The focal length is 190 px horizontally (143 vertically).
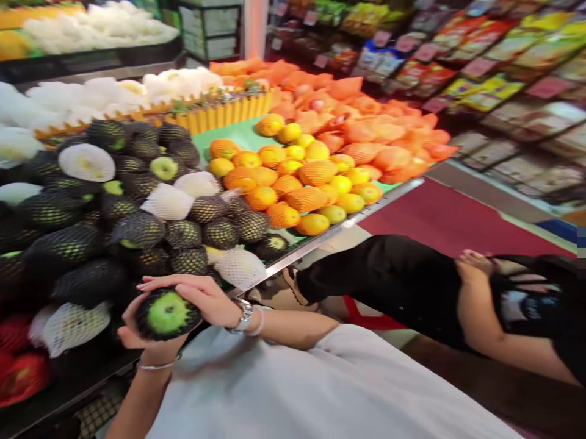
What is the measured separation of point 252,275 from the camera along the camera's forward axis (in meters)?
0.41

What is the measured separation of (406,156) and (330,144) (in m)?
0.25

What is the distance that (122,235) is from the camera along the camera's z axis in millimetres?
236

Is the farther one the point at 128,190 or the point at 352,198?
the point at 352,198

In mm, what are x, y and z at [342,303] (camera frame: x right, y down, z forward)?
(307, 753, 1418)

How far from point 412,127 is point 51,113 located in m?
1.27

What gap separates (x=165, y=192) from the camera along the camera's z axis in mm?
352

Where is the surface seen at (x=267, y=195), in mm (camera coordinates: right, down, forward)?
(-75, -90, 540)

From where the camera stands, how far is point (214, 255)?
0.41 metres

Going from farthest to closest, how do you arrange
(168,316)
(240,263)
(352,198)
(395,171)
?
(395,171), (352,198), (240,263), (168,316)

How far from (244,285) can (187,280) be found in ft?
0.70

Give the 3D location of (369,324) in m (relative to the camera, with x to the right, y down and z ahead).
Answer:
(0.437, 0.851, 1.323)

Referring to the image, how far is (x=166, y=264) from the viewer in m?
0.31

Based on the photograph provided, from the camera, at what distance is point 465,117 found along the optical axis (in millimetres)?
2335

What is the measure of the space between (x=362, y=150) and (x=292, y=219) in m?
0.43

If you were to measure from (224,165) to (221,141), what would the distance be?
9.7 cm

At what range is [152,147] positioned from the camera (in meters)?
0.43

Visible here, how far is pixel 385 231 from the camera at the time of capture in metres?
1.87

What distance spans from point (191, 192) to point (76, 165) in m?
0.24

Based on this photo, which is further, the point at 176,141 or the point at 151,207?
the point at 176,141

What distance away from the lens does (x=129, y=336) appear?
0.15 metres

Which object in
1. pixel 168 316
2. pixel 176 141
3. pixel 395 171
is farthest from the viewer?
pixel 395 171

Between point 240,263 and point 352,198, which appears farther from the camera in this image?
point 352,198
